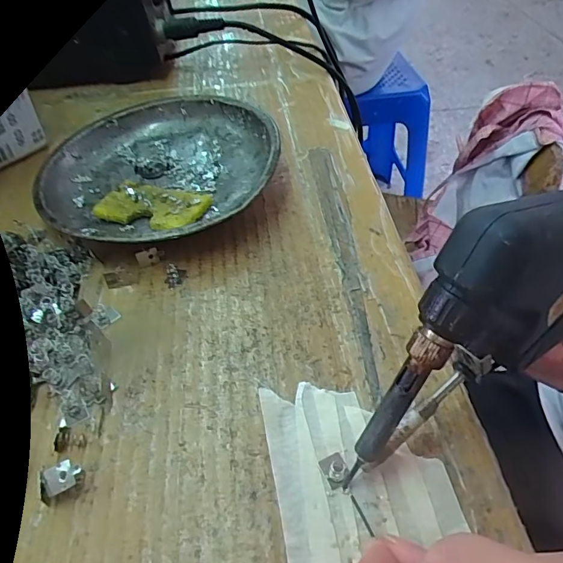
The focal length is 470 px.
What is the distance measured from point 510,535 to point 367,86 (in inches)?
40.05

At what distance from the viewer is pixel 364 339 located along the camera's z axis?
8.46 inches

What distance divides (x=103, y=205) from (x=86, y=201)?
0.069 ft

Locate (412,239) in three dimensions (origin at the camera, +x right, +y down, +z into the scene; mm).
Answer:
(264, -84, 946)

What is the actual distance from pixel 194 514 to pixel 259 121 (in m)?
0.225

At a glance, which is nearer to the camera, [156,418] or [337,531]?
[337,531]

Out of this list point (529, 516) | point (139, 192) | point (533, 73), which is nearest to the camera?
point (139, 192)

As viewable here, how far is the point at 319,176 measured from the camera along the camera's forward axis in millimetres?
299

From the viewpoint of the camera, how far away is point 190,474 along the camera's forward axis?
0.177 metres

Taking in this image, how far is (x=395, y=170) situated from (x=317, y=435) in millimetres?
1443

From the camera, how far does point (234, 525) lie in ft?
0.539

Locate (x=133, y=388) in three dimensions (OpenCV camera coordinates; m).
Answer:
(-0.064, 0.046, 0.203)

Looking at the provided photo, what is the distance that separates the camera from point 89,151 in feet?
1.030

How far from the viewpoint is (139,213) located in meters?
0.270

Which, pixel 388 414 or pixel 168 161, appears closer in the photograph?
pixel 388 414

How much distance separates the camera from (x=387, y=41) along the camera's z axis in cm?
93.5

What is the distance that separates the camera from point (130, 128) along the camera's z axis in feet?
1.079

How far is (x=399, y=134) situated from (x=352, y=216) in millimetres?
1484

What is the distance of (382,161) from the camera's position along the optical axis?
150.3 centimetres

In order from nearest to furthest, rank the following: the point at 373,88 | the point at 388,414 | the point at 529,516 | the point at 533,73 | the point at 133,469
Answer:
the point at 388,414
the point at 133,469
the point at 529,516
the point at 373,88
the point at 533,73

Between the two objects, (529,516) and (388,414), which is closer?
(388,414)

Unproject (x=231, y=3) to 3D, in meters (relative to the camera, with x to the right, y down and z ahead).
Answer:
(-0.050, -0.283, 0.477)

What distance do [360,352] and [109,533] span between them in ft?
0.394
